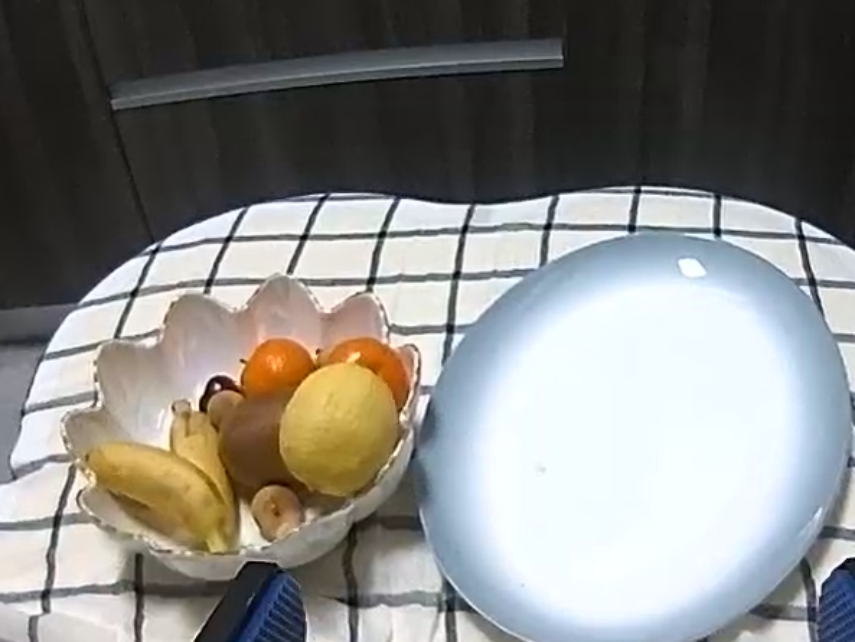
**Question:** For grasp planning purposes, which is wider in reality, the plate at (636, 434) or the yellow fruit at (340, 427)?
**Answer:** plate

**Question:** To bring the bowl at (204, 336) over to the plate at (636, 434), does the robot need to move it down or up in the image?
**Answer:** down

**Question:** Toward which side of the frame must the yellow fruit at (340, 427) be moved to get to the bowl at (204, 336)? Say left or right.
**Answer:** left

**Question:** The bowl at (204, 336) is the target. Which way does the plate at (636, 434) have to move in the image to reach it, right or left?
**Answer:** left

